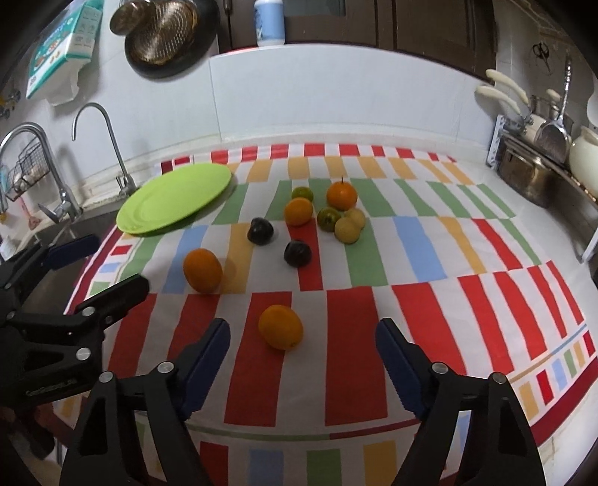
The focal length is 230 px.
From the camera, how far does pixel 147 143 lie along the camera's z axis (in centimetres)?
42.4

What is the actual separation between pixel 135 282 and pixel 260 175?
32.3 cm

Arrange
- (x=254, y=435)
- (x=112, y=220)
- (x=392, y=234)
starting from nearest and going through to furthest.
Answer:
1. (x=254, y=435)
2. (x=392, y=234)
3. (x=112, y=220)

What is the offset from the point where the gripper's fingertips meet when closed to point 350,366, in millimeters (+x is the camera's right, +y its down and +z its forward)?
(35, 46, 27)

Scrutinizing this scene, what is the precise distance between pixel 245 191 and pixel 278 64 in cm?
28.8

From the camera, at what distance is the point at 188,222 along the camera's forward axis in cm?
29.8

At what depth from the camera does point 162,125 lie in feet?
1.316

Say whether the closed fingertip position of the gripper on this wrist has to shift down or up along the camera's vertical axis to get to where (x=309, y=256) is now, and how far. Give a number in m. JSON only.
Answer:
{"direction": "up", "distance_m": 0.037}

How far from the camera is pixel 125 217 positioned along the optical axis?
0.993ft

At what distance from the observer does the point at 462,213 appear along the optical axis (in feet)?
0.967

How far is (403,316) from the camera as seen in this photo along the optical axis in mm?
183

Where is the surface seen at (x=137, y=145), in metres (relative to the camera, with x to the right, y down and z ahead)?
(-0.417, -0.282, 0.422)

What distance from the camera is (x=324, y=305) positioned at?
0.197 m

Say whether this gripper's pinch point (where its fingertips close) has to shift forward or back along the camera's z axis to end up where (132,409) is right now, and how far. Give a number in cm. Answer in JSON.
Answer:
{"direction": "back", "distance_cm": 7.6}

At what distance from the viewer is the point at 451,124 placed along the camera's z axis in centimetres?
42.4

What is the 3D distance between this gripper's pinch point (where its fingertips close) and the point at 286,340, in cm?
3.8

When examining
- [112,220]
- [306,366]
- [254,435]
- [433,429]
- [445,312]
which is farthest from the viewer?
[112,220]

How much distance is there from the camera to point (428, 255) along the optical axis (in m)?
0.233

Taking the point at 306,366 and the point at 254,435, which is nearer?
the point at 254,435

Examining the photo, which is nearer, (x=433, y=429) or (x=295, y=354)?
(x=433, y=429)

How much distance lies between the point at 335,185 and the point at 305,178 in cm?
10.1

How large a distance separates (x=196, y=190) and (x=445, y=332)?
41.1 centimetres

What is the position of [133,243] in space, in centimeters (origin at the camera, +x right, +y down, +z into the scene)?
(-25.0, -2.0, 27.4)

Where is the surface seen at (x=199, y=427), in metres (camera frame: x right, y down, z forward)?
(-0.076, 0.124, 0.122)

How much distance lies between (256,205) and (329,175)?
143mm

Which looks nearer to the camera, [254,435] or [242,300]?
[254,435]

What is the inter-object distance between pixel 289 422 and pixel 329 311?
9.8 centimetres
